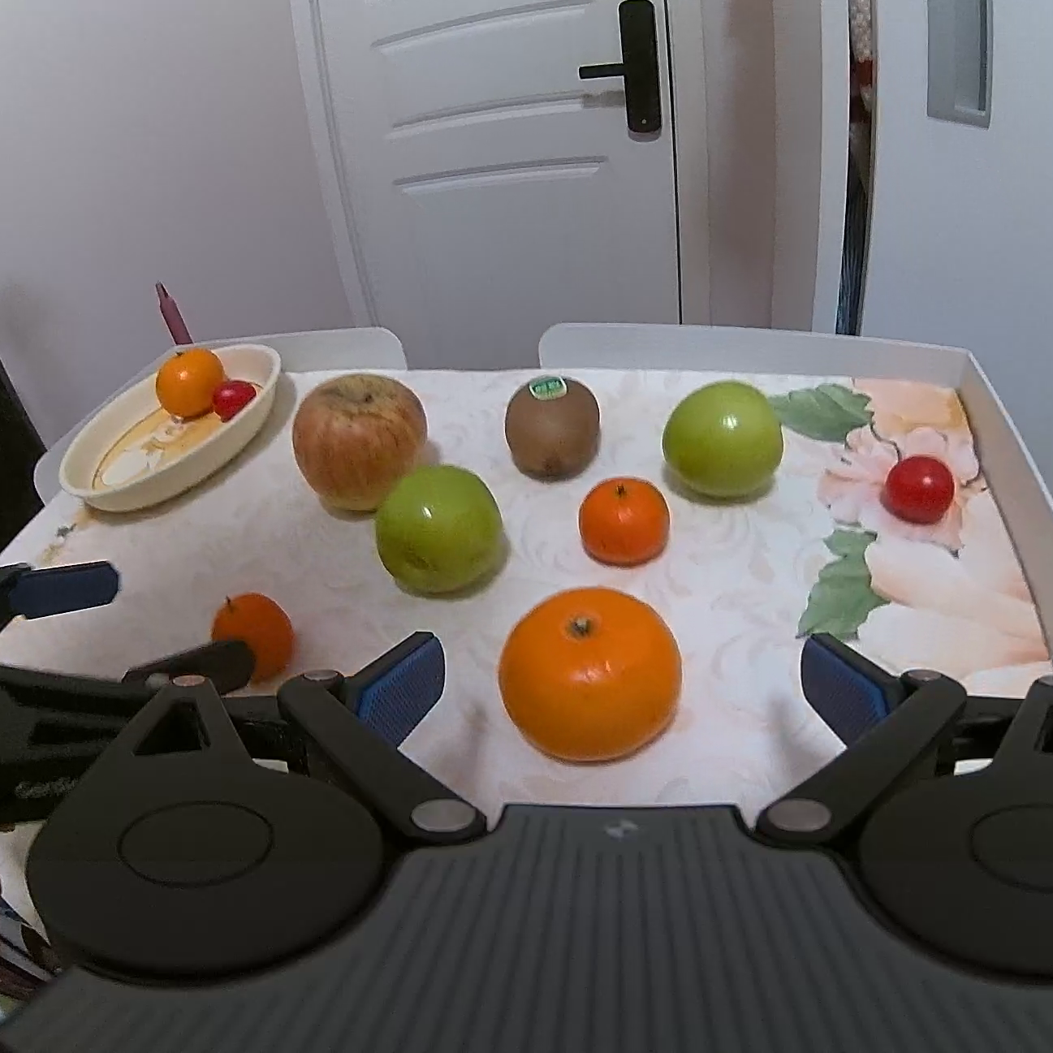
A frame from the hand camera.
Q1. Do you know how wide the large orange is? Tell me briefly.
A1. The large orange is approximately 5.8 cm in width.

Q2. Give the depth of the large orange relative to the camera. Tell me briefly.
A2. From the viewpoint of this photo, the large orange is 17.2 cm away.

